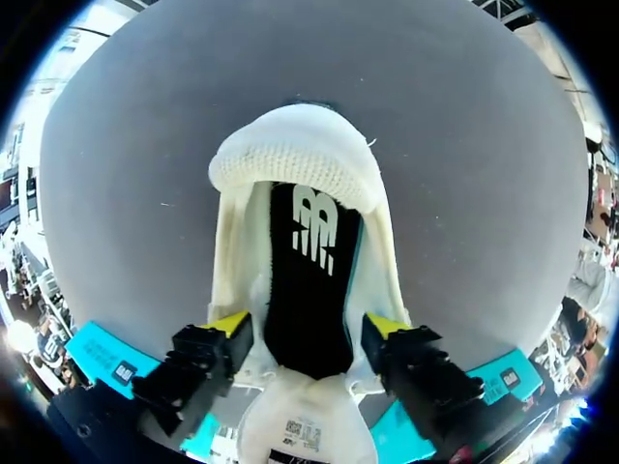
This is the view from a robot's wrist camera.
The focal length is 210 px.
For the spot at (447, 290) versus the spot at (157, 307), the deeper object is the spot at (157, 307).
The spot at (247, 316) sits 0.095 meters from the camera.
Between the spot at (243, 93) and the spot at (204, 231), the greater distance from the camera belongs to the spot at (204, 231).
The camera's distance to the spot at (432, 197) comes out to 0.154 meters.
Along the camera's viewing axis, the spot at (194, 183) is 0.160 meters out.
